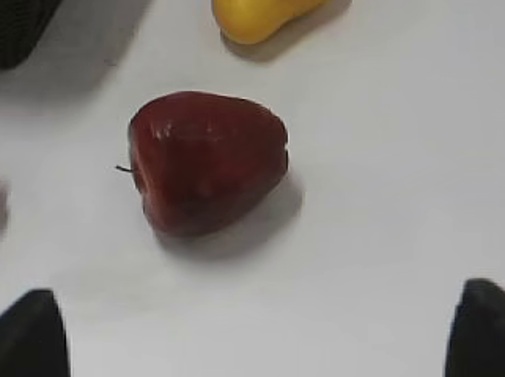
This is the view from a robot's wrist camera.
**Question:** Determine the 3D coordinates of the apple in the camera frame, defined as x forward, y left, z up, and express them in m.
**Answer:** 0.378, 0.032, 0.013

